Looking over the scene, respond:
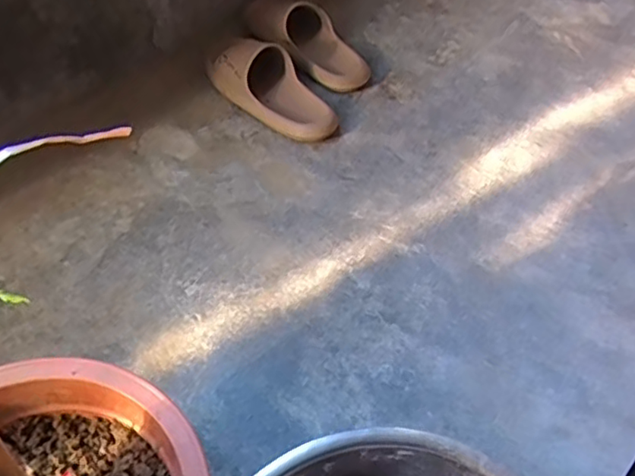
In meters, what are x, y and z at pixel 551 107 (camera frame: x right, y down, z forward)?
(0.408, -0.228, 1.052)

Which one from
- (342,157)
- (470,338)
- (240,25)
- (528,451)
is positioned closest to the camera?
(528,451)

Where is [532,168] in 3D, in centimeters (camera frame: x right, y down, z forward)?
(34.7, -11.2, 97.1)

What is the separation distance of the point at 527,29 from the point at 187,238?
2.542 ft

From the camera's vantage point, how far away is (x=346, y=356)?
75.9cm

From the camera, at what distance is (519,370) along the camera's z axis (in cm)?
76.2

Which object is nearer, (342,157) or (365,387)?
(365,387)

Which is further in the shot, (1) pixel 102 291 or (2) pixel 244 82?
(2) pixel 244 82

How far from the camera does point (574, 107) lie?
106.3 cm

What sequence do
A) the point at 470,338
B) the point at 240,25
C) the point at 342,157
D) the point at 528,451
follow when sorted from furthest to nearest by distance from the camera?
the point at 240,25 > the point at 342,157 > the point at 470,338 > the point at 528,451

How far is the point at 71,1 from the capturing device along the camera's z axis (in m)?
0.886

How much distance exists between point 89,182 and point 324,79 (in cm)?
41.6

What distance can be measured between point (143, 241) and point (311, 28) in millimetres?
476

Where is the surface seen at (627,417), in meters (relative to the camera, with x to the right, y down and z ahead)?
(0.375, 0.218, 0.723)

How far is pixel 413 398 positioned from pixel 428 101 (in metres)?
0.531

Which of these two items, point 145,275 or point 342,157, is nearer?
point 145,275

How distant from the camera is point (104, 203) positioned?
877 mm

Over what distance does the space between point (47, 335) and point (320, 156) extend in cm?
46.6

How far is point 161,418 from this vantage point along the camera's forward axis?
51.6cm

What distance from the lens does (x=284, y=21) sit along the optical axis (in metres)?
1.032

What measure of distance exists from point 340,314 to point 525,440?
0.270 meters

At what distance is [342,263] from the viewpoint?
2.760 feet

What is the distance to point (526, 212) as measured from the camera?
0.914 m
